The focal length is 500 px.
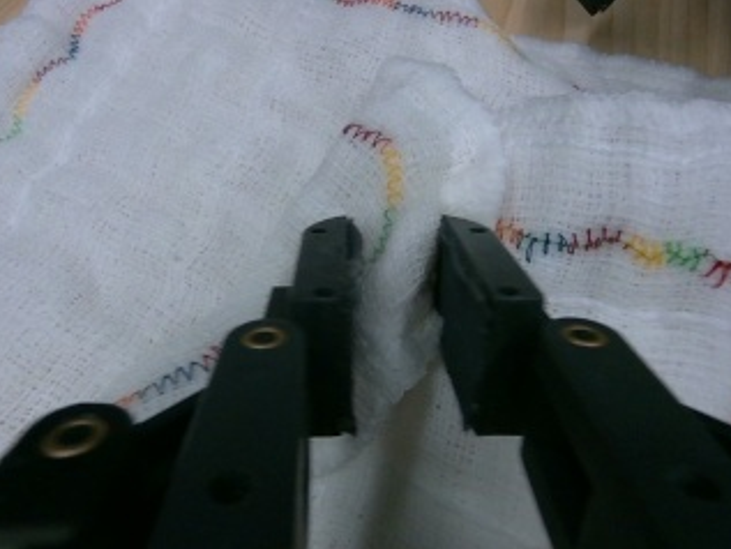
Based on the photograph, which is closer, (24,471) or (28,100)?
(24,471)

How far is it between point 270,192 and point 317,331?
0.068m

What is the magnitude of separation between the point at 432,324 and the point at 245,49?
0.112 meters

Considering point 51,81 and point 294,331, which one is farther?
point 51,81

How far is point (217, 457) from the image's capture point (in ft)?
0.173

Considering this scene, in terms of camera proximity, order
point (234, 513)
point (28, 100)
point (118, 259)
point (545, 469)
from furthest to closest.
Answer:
point (28, 100), point (118, 259), point (545, 469), point (234, 513)

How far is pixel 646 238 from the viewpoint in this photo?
0.100 meters

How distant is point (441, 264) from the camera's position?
0.097 meters

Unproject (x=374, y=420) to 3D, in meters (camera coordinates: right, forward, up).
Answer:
(0.002, 0.096, -0.028)

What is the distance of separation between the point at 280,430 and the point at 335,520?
0.047 meters

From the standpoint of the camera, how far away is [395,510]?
0.330 ft

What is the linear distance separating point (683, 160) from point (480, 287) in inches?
2.16

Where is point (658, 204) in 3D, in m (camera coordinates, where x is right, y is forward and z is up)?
(0.058, 0.099, 0.014)

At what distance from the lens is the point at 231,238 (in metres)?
0.128

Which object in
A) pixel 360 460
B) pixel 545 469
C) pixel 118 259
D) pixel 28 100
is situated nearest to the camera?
pixel 545 469

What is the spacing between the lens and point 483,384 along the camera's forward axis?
0.257ft

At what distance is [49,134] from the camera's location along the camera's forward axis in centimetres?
14.4

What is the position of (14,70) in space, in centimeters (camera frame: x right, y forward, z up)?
(-11.1, 15.5, 6.5)

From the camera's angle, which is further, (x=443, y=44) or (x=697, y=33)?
(x=697, y=33)

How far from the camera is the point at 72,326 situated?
0.117 metres

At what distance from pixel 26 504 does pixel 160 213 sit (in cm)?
9.4

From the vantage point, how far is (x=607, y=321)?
103mm

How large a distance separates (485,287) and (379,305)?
0.025 meters
